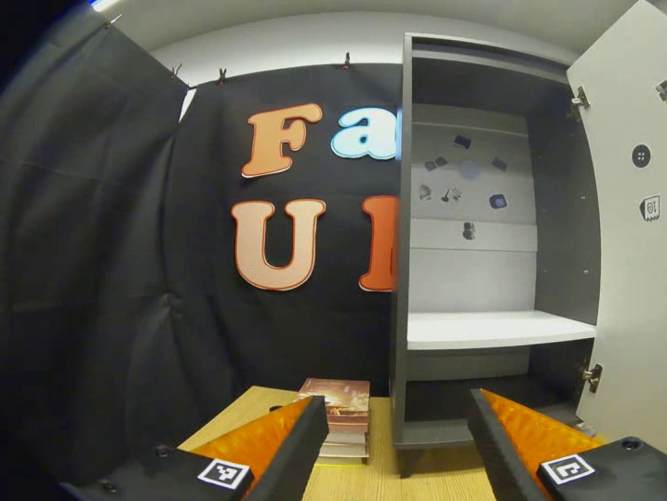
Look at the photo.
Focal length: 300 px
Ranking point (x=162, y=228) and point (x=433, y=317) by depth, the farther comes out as point (x=162, y=228).
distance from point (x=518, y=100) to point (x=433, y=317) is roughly 62 centimeters
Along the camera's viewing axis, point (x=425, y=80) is 54 centimeters out.
